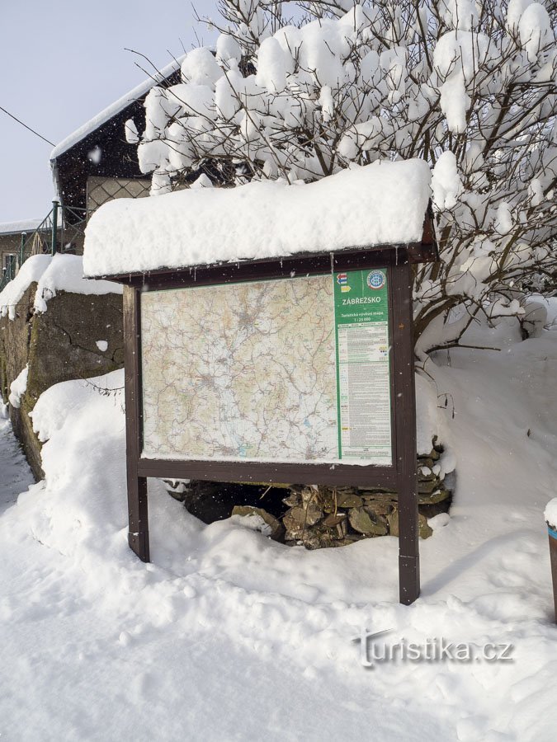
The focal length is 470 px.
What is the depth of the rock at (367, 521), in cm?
418.0
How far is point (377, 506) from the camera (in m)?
4.18
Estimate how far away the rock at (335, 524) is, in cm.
424.2
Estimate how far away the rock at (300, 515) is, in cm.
432.0
